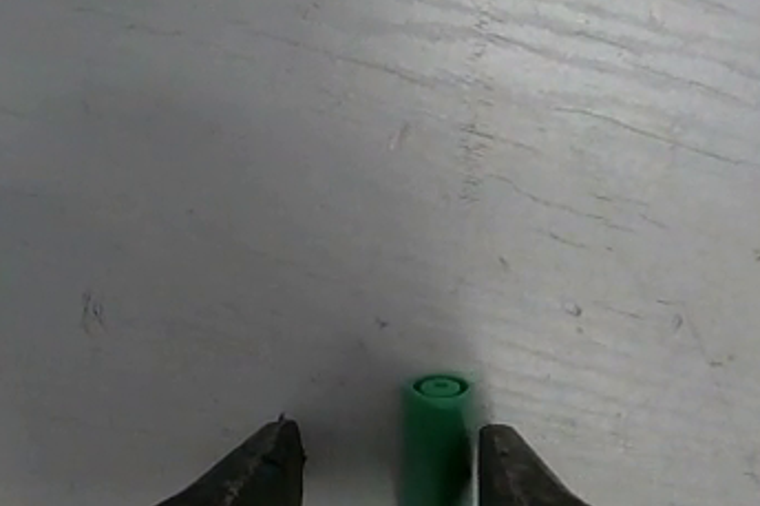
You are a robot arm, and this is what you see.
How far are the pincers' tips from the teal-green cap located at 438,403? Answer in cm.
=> 1.2cm
